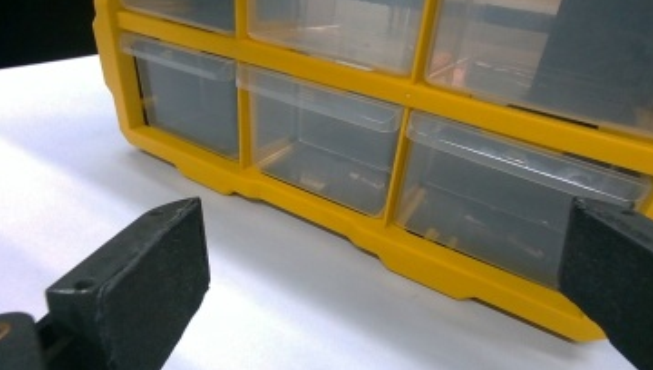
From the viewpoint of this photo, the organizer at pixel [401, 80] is 0.210m away.
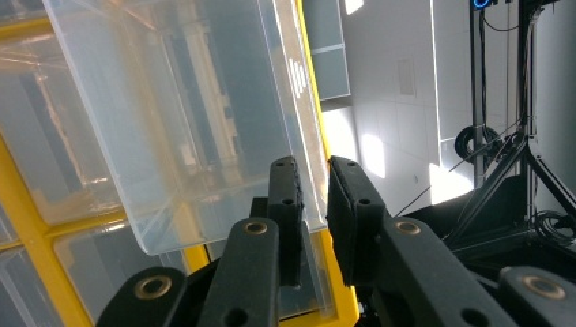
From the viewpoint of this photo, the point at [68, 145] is 0.185m away.
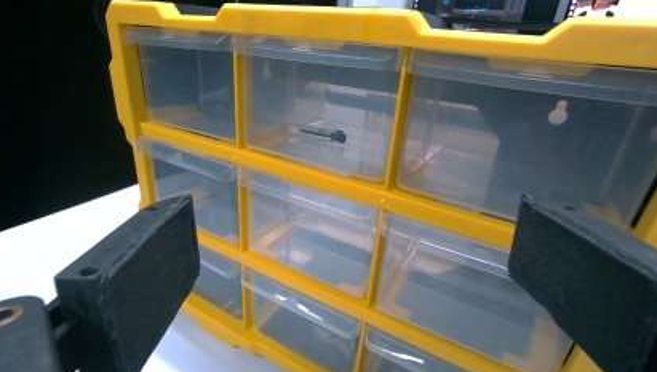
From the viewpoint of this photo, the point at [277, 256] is 0.293m away.
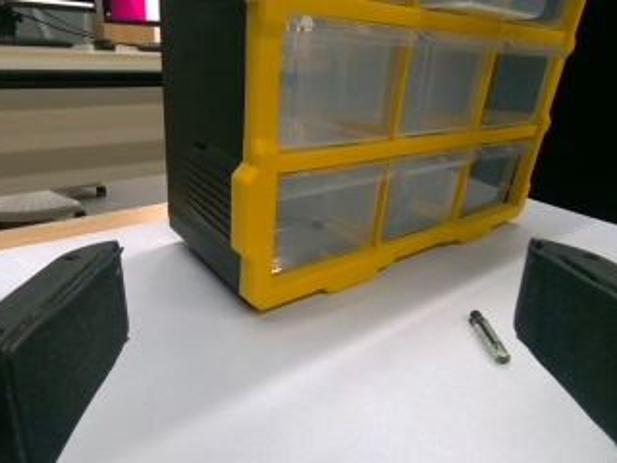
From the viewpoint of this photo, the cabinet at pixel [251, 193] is 0.257m away.
